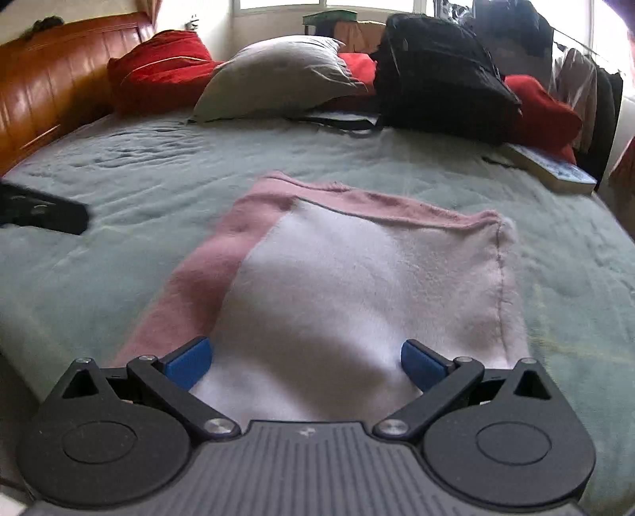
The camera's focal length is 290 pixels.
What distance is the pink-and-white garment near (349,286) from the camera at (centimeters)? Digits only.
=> 17.1
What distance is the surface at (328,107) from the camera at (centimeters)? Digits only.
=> 66.3
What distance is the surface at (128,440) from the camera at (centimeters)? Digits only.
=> 4.6
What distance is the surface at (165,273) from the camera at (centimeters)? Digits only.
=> 23.2
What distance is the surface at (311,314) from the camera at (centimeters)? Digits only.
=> 15.6
